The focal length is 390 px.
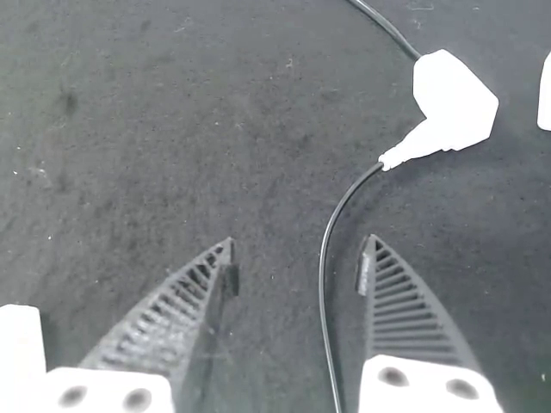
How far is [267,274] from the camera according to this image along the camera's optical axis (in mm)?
195

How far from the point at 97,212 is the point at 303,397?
155mm

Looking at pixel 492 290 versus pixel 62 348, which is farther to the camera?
pixel 62 348

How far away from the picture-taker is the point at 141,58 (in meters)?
0.287

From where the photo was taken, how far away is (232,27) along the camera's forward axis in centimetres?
28.0

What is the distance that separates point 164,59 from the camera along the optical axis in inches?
11.05

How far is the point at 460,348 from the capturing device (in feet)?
0.288

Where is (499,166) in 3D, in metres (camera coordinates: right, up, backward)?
(0.113, 0.017, -0.194)

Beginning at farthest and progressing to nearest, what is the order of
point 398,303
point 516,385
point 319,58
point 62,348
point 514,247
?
point 319,58 → point 62,348 → point 514,247 → point 516,385 → point 398,303

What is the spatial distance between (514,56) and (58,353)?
11.52 inches

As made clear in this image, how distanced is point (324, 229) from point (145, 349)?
0.129 m

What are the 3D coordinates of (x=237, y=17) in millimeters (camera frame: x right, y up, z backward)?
(-24, 132, -284)

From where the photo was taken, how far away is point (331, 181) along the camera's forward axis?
21.0cm

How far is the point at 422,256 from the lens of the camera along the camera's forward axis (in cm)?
18.3

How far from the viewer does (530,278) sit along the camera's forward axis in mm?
169

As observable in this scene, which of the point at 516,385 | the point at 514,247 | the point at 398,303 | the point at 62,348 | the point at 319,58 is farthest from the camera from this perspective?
the point at 319,58

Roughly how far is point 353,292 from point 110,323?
124 millimetres

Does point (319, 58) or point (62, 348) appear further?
point (319, 58)

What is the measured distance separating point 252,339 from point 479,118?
0.150 metres

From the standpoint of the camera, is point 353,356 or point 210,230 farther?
point 210,230

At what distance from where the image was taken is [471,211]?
0.616 feet

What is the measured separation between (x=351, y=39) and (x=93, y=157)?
0.600 ft

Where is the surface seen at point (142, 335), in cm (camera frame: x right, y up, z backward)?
(-2.8, -3.0, -8.7)
